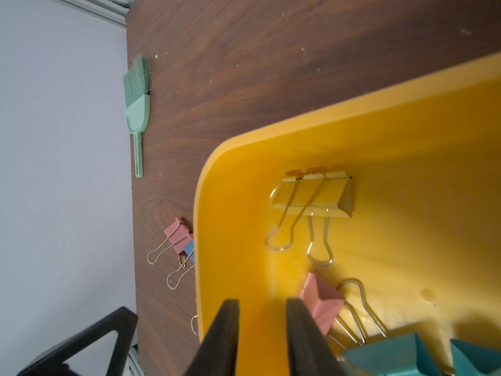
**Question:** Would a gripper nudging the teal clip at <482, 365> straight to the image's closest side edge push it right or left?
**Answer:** right

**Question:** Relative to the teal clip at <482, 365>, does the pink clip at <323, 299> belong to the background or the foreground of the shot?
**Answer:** the background

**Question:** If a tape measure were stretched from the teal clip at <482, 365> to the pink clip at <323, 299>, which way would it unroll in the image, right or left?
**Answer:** left

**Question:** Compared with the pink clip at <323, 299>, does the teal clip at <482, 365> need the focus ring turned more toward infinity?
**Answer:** no

